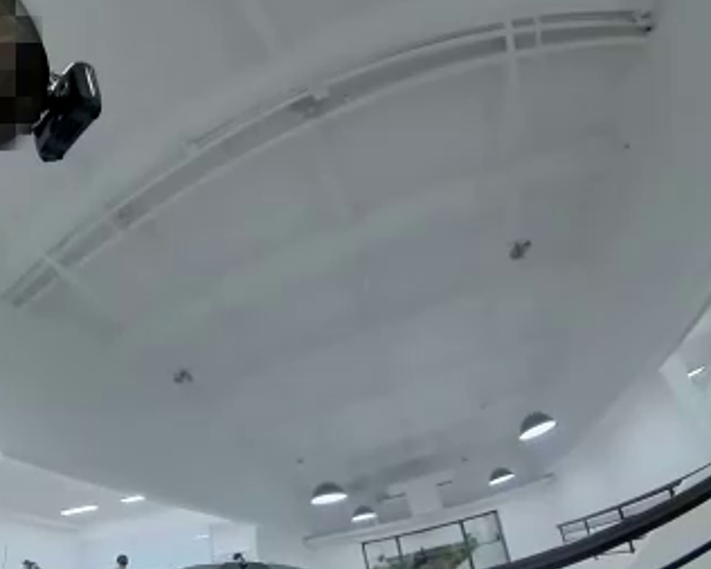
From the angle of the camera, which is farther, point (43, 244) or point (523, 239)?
point (523, 239)

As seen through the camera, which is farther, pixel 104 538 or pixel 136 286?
pixel 104 538

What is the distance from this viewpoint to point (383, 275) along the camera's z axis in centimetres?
368.4

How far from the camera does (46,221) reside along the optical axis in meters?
1.876

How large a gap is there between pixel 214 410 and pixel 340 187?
3365 millimetres

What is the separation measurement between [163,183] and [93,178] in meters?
0.479

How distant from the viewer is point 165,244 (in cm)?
260.9

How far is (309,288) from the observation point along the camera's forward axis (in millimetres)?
3492

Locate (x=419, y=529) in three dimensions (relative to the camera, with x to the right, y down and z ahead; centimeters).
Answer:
(173.8, 510.5, 636.8)

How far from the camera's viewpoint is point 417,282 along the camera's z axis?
388.5cm

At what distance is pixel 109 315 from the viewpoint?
2.746m

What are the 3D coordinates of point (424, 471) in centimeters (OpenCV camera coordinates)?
(165.8, 380.4, 671.5)

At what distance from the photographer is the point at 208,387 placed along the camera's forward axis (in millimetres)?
3889

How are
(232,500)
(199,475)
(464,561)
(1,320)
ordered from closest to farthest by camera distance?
(1,320) → (199,475) → (232,500) → (464,561)

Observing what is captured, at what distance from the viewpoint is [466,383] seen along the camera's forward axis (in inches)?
217.73

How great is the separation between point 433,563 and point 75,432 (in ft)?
24.036

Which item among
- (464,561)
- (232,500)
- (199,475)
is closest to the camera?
(199,475)

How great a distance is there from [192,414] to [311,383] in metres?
1.713

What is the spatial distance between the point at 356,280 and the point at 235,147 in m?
1.826

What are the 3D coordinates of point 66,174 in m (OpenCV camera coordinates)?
(-1.802, -0.886, 1.797)

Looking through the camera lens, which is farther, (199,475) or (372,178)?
(199,475)

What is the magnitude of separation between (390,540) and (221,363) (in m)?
5.756

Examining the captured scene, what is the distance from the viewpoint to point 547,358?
569.4cm
